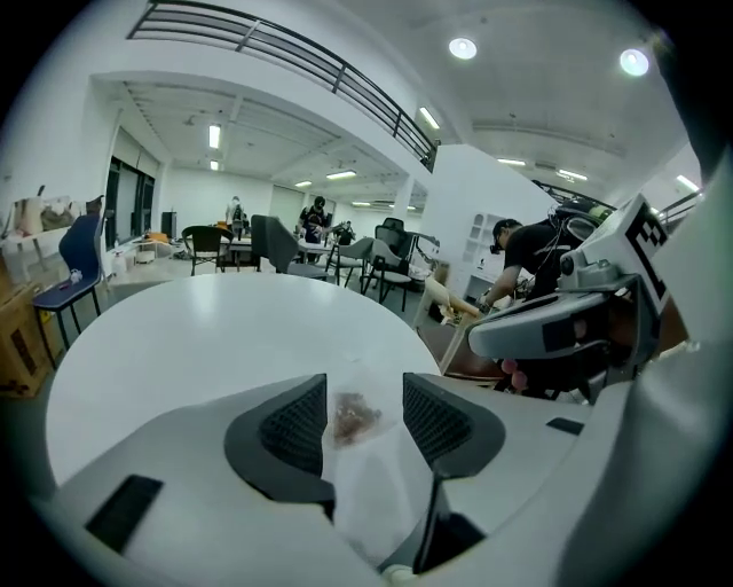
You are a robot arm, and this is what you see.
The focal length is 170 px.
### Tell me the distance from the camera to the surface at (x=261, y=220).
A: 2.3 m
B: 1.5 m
B

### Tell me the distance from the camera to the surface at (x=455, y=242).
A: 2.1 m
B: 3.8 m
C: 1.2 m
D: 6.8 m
B

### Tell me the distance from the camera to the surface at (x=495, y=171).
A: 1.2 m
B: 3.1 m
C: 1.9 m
B

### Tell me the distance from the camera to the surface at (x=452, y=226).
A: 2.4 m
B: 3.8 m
B

